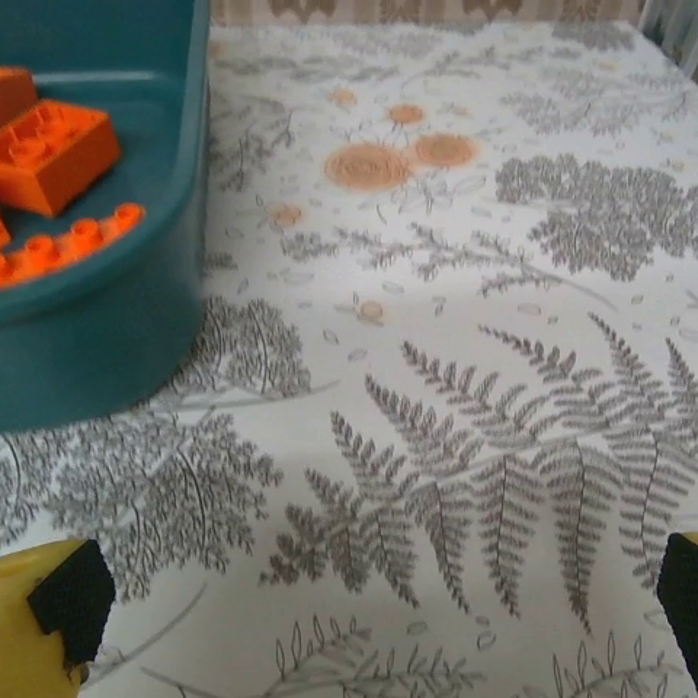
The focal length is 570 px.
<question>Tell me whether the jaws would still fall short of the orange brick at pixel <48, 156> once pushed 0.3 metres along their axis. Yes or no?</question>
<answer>no</answer>
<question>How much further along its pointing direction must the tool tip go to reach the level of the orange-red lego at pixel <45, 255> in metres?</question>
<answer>0.116</answer>
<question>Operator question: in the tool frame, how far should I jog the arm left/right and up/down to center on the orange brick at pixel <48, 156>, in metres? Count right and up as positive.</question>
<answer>-0.129, 0.047</answer>
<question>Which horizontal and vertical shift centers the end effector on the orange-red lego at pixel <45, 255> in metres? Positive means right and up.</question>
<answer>-0.113, 0.020</answer>
